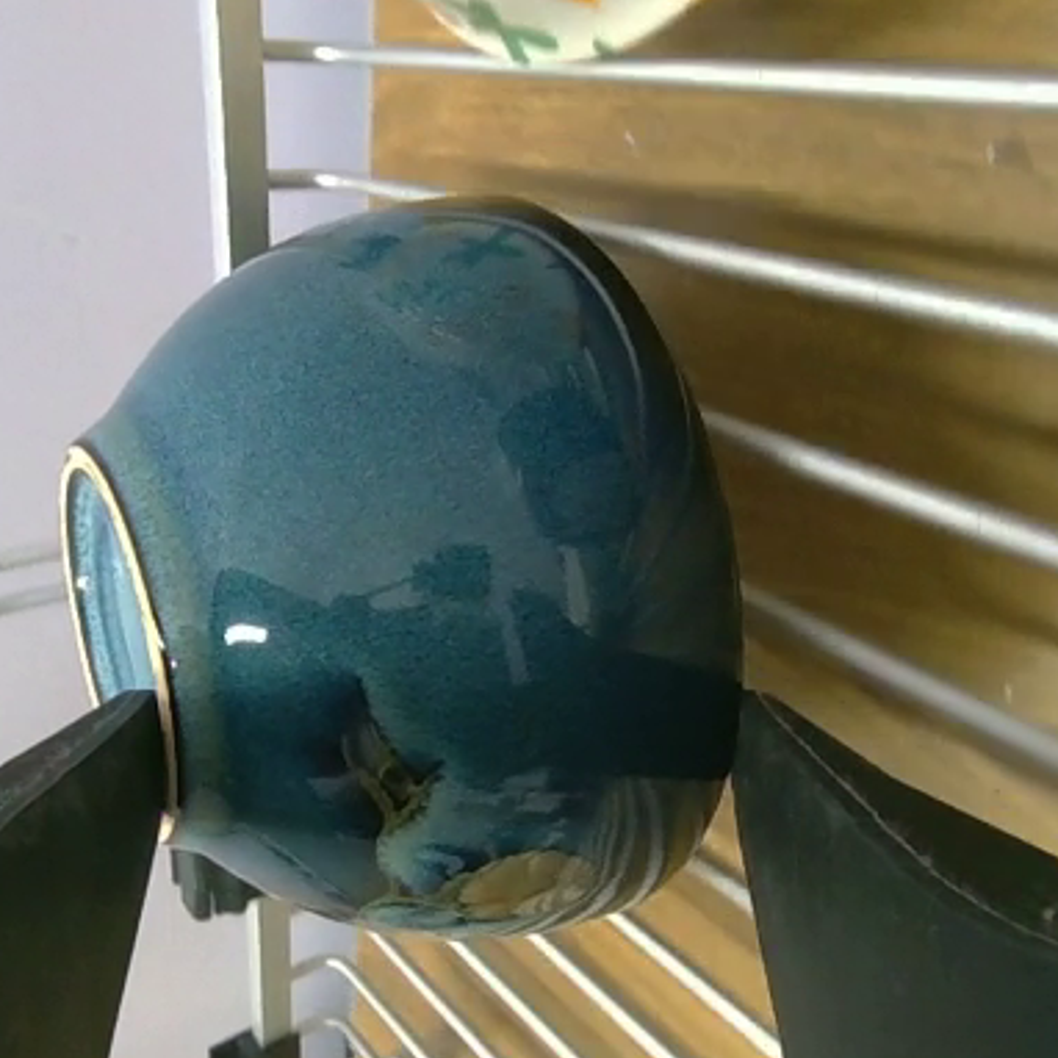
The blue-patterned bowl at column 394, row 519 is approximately 93 millimeters in width.
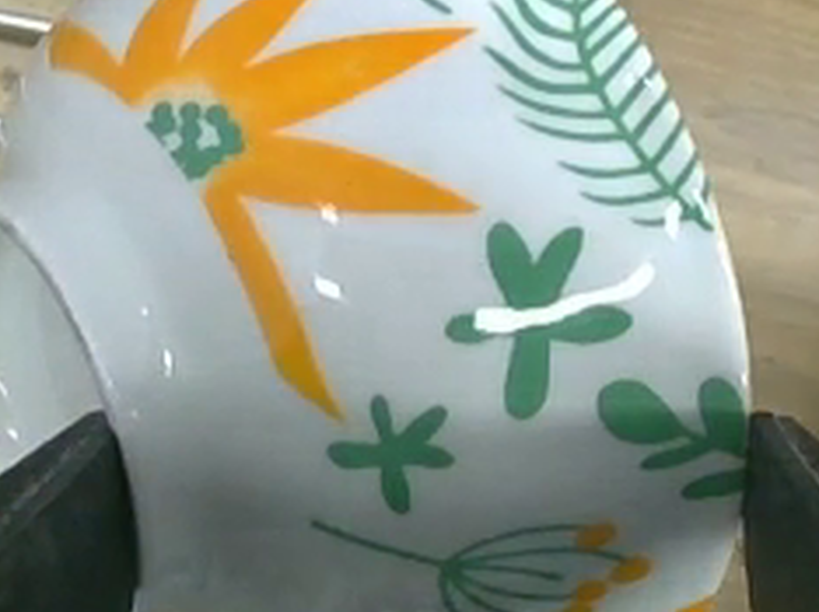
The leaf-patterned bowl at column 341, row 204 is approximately 90 millimeters in width.
